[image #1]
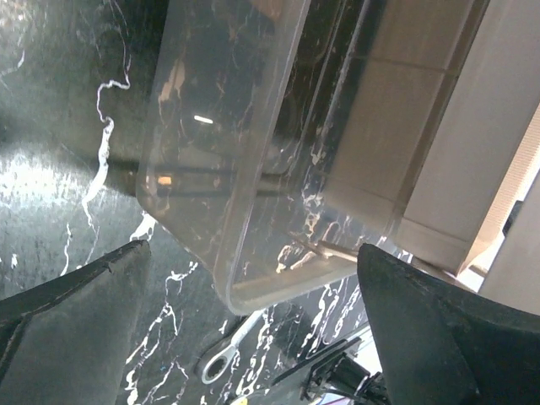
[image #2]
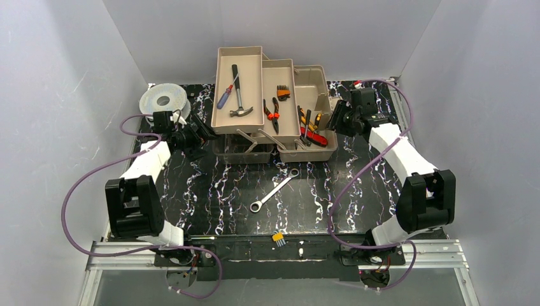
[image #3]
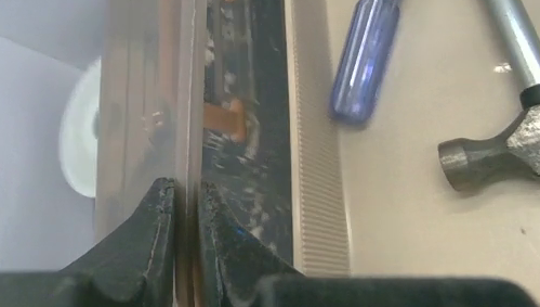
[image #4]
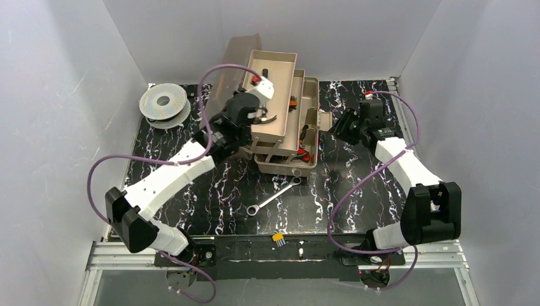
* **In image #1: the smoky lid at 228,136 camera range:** 15.9 cm
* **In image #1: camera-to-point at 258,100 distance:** 14.0 cm
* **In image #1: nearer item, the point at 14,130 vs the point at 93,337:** The point at 93,337
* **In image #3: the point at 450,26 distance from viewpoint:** 33.4 cm
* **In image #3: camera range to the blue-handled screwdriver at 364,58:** 34.1 cm
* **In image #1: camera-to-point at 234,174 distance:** 15.4 cm
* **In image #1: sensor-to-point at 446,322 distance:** 7.9 cm
